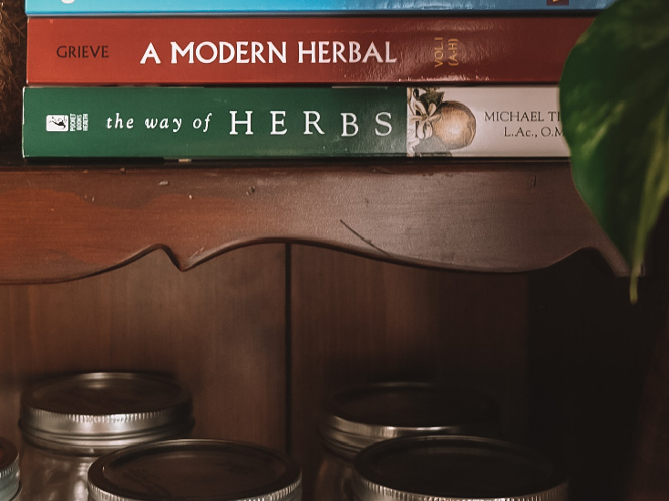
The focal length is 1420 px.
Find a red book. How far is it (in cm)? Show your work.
Position in the image: (303, 46)
Opposite edges: (27, 51), (582, 32)
Apparent size = sqrt((582 - 27)**2 + (51 - 32)**2) = 555 px
Actual size ~ 20.4 cm
Depth = focal length * actual size / apparent size = 1420 * 20.4 / 555 = 52.2 cm
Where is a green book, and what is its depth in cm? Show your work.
Position in the image: (288, 124)
Opposite edges: (22, 124), (559, 124)
Apparent size = 559 - 22 = 537 px
Actual size ~ 19.4 cm
Depth = focal length * actual size / apparent size = 1420 * 19.4 / 537 = 51.3 cm
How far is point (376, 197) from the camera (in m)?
0.492
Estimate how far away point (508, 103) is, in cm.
51.7
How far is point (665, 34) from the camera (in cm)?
38.8
